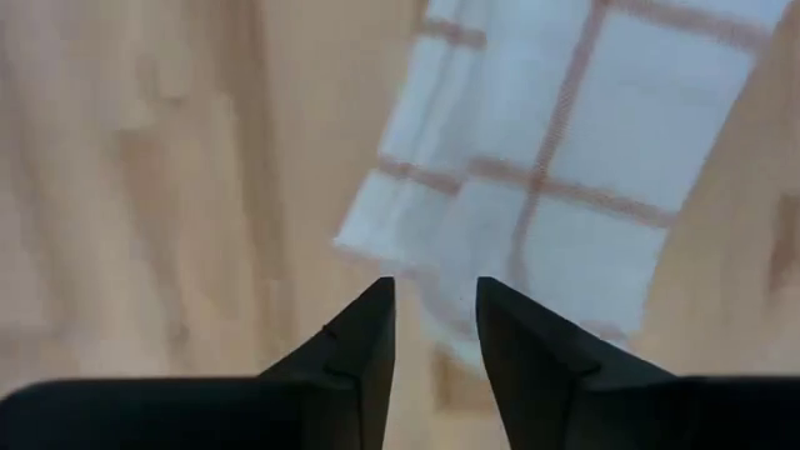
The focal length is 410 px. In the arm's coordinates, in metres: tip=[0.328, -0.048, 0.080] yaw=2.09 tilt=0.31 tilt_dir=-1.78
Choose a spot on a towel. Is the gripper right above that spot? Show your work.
Towel: pixel (563, 164)
Going straight down, the gripper lands at: (465, 247)
Gap right in the picture: about 0.041 m
Gap up in the picture: about 0.037 m
Picture right, in the arm's axes = (cos(yaw), sin(yaw)) = (cos(2.09), sin(2.09)) = (-0.496, 0.868)
Picture up, in the arm's axes = (-sin(yaw), cos(yaw)) = (-0.868, -0.496)
Move = gap right * picture right + gap up * picture up = 0.041 * (-0.496, 0.868) + 0.037 * (-0.868, -0.496) = (-0.052, 0.017) m
Target = tip + move = (0.328, -0.048) + (-0.052, 0.017) = (0.276, -0.031) m
Distance to move = sqrt((-0.052)^2 + 0.017^2) = 0.055 m
Lined up (within 0.02 m)? 0.055 >= 0.02, so no
